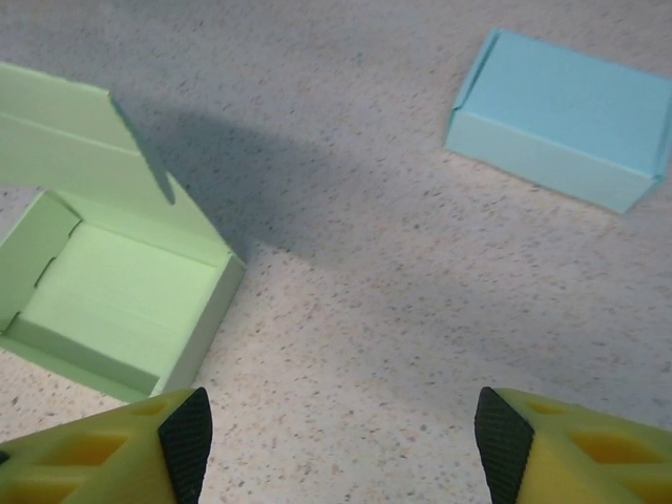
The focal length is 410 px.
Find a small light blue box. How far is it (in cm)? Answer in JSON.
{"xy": [578, 123], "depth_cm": 30.1}
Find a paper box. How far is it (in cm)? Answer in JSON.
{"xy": [120, 278], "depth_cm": 30.8}
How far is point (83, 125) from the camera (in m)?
0.17
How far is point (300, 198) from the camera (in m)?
0.33
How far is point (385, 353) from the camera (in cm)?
28.1
